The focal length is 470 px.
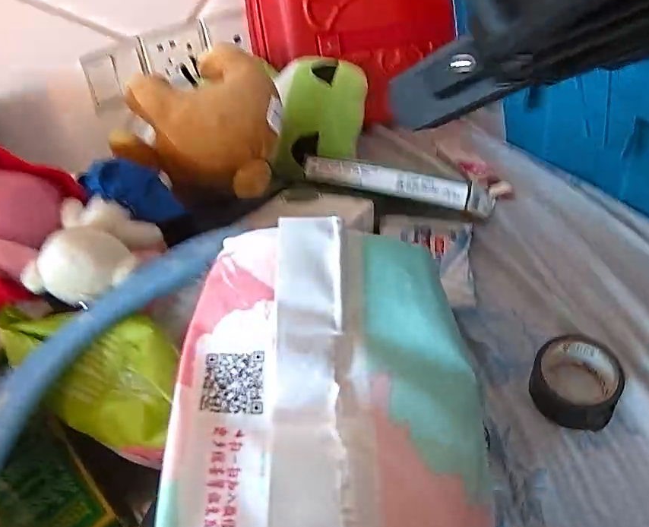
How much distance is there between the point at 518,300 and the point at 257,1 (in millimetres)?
457

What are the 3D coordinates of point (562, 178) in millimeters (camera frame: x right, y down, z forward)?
(248, -97, 440)

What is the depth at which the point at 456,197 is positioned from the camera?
34.3 cm

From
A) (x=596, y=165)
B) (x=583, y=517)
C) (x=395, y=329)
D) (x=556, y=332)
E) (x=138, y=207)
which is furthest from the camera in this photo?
(x=596, y=165)

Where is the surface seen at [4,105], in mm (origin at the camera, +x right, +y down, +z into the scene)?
(-399, -220, 469)

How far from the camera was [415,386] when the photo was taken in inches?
3.26

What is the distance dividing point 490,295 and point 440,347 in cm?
24.9

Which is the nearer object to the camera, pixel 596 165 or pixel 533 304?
pixel 533 304

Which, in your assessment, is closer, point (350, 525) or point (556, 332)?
point (350, 525)

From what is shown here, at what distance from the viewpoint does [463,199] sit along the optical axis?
0.340 meters

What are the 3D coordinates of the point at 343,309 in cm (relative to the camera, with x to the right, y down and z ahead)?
(0.4, 0.9, 9.0)

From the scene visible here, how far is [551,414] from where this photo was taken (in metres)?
0.231

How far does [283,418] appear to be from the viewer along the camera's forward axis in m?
0.075

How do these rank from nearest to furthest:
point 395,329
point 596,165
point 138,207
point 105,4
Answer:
point 395,329, point 138,207, point 596,165, point 105,4

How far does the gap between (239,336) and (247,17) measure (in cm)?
58.8

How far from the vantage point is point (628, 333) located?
27.2cm

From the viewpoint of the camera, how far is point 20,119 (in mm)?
490

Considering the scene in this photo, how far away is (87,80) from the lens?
0.512m

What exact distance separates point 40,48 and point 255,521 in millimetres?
615

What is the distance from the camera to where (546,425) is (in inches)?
9.10

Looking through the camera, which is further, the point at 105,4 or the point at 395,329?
the point at 105,4

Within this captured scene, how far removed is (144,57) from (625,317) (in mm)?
593

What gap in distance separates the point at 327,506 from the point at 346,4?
1.704ft
